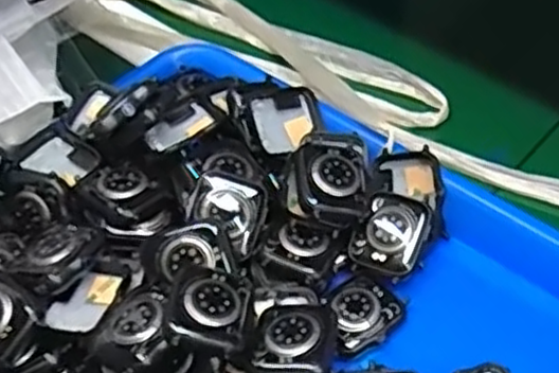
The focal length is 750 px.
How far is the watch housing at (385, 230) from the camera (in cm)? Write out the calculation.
Edge pixels: (408, 198), (375, 274)
Actual size ≈ 4.2 cm
Apparent size = sqrt((408 - 375)^2 + (274 - 198)^2) = 83 px
Distance = focal length * actual size / apparent size = 750 * 4.2 / 83 = 38.0 cm
